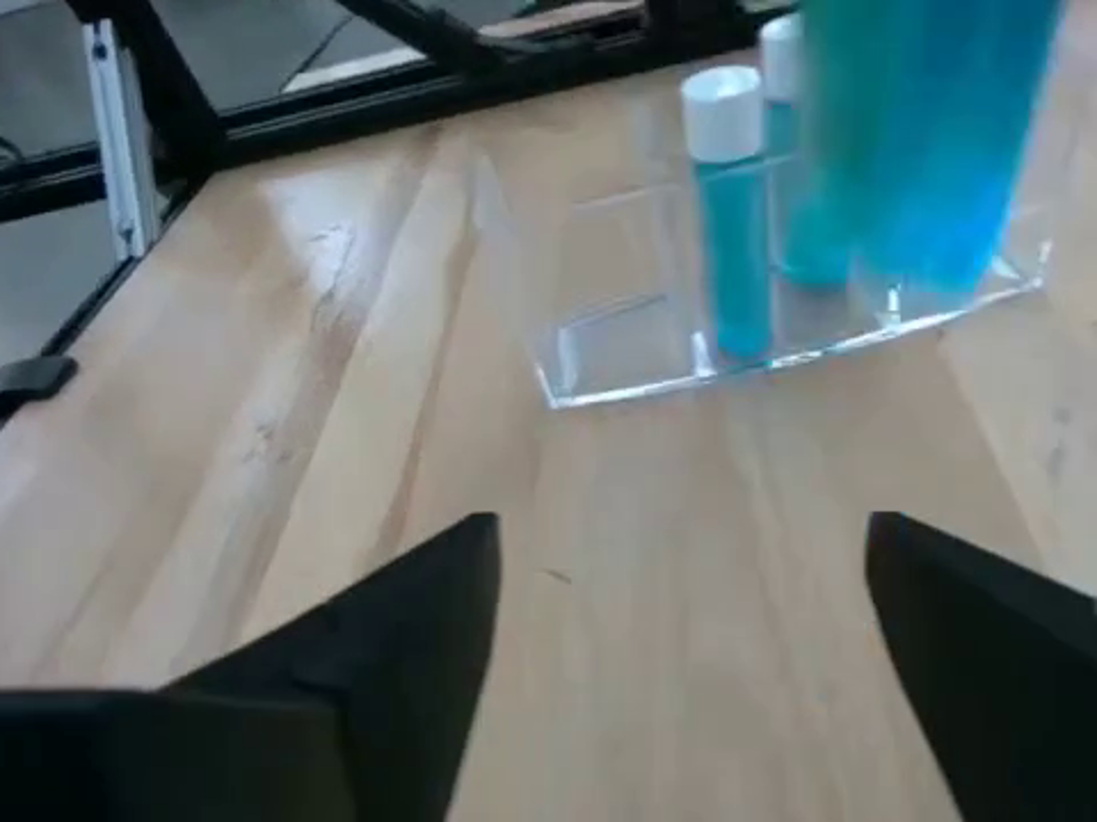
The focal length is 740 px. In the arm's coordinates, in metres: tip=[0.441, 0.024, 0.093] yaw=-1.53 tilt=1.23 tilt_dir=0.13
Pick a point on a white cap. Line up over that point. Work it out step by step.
White cap: at (723, 99)
Spot straight below the gripper: (756, 794)
Gap right in the image ≈ 0.024 m (measured in the arm's xy plane; from this camera angle, the point appears left of the landing spot)
Gap up in the image ≈ 0.139 m
Image right, in the arm's axes = (cos(yaw), sin(yaw)) = (cos(-1.53), sin(-1.53)) = (0.041, -0.999)
Image up, in the arm's axes = (-sin(yaw), cos(yaw)) = (0.999, 0.041)
Move = gap right × image right + gap up × image up = 0.024 × (0.041, -0.999) + 0.139 × (0.999, 0.041) = (0.140, -0.018) m
Goal = tip + move = (0.441, 0.024) + (0.140, -0.018) = (0.581, 0.006) m
Length of the move = √(0.140² + (-0.018)²) = 0.141 m
Lined up before the move (within 0.02 m)? 0.141 ≥ 0.02, so no
